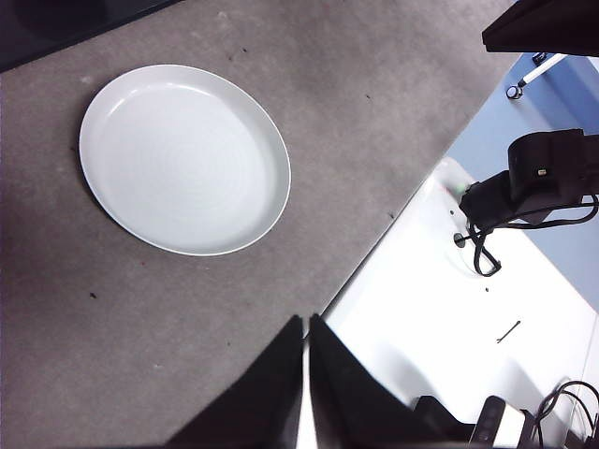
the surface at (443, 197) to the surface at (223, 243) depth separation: 17.0 centimetres.
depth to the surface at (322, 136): 48.8 centimetres.
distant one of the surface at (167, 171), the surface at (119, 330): The surface at (167, 171).
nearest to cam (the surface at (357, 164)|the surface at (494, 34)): The surface at (494, 34).
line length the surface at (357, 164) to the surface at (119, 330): 30.9 centimetres.
